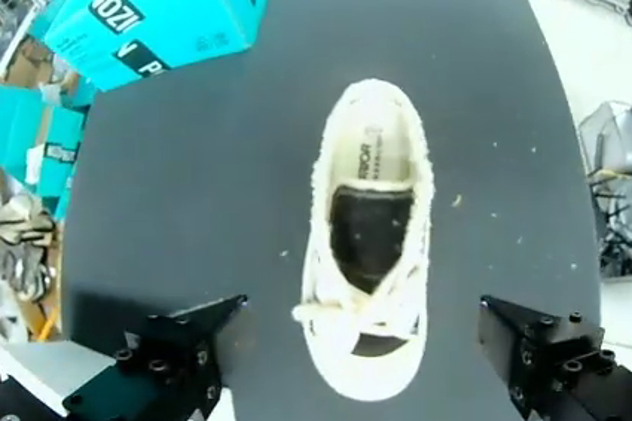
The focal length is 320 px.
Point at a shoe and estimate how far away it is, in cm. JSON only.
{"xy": [362, 311], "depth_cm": 18.3}
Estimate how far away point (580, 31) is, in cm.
121.4
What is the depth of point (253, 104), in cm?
31.8
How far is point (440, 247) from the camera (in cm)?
26.9
